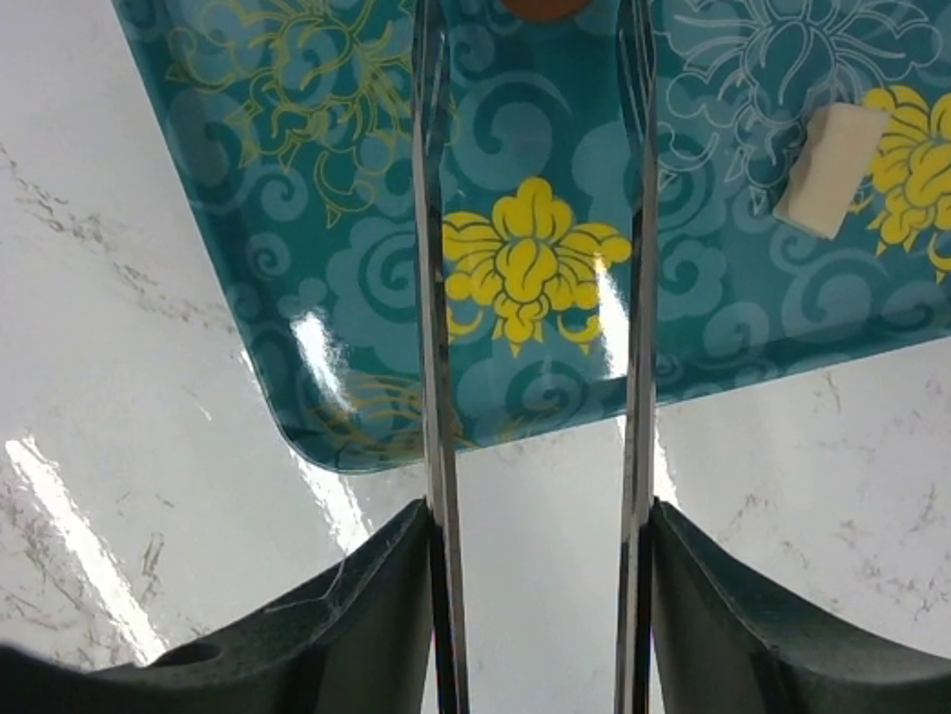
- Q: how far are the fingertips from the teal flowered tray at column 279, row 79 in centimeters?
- 14.9 centimeters.
